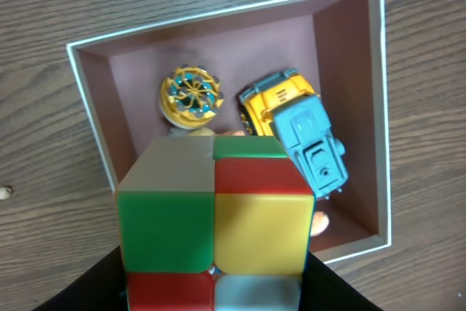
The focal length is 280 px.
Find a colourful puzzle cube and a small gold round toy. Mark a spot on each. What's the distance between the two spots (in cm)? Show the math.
Colourful puzzle cube: pixel (214, 225), depth: about 6.7 cm
Small gold round toy: pixel (192, 95), depth: about 22.3 cm
Gap across the image: about 6.7 cm
Depth gap = 22.3 - 6.7 = 15.6 cm
Total distance = sqrt(gap across the image^2 + depth gap^2) = sqrt(6.7^2 + 15.6^2) = 17.0 cm
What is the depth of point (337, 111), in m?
0.247
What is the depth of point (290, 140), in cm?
20.9
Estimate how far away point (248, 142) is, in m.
0.101
